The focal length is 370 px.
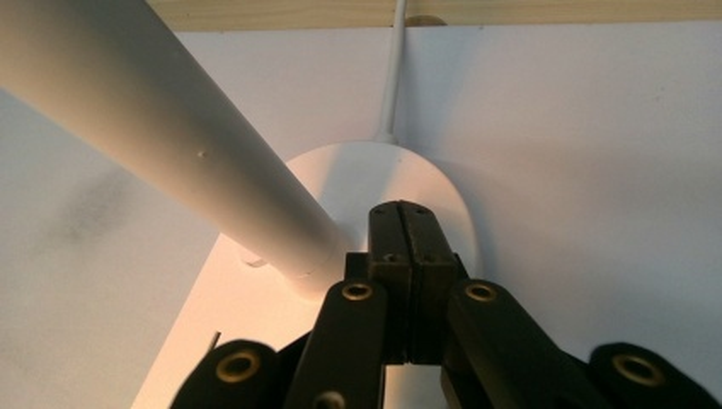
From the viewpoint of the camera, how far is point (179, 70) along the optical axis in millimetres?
58

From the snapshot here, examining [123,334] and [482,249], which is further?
[123,334]

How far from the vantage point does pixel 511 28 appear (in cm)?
18.4

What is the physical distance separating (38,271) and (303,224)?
0.223 meters

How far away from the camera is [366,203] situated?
0.130m

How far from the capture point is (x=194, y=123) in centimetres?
6.1

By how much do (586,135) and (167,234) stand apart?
204 mm

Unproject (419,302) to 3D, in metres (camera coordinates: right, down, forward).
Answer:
(0.012, 0.019, 0.073)

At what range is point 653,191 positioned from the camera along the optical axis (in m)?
0.128

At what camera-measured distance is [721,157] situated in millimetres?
126

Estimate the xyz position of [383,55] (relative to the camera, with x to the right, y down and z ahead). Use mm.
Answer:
(13, -84, 208)

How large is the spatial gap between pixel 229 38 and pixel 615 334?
28.8 centimetres

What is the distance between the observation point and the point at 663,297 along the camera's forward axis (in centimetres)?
11.3

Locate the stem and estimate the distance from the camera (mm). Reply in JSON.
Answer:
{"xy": [160, 135], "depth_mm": 59}

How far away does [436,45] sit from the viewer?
0.197 metres

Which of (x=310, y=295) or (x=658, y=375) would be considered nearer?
(x=658, y=375)

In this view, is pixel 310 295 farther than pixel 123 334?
No

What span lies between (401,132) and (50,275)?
0.718ft
